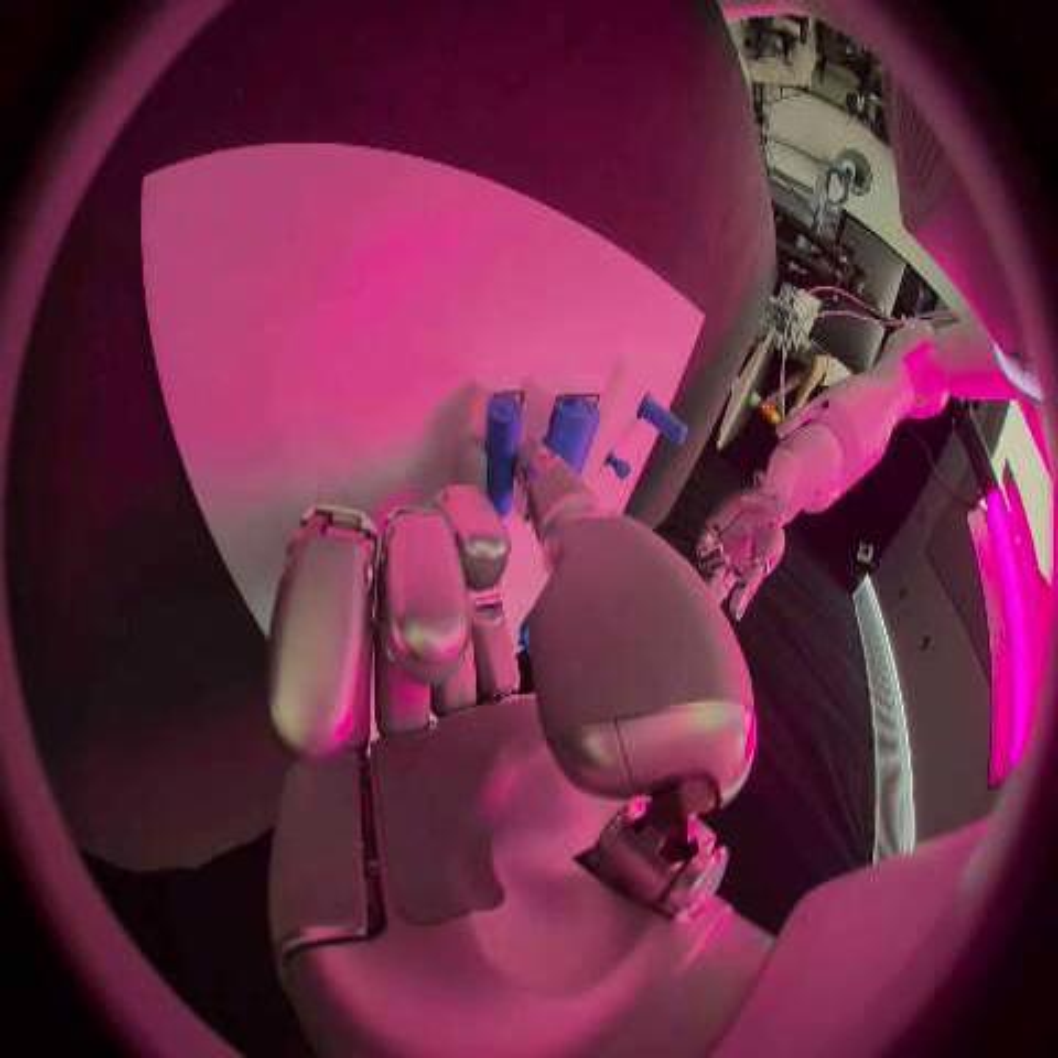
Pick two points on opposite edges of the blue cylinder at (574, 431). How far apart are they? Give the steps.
True size ~ 2.3 cm
Endpoints: (550, 425), (593, 437)
Apparent size = sqrt((593 - 550)**2 + (437 - 425)**2) = 45 px
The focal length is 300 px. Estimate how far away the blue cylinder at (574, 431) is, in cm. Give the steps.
Depth = focal length * true size / apparent size = 300 * 2.3 / 45 = 15.3 cm
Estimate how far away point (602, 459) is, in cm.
24.7
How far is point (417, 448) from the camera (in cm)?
12.1
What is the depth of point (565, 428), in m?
0.143
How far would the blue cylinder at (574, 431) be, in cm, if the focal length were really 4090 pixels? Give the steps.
Depth = focal length * true size / apparent size = 4090 * 2.3 / 45 = 209.0 cm
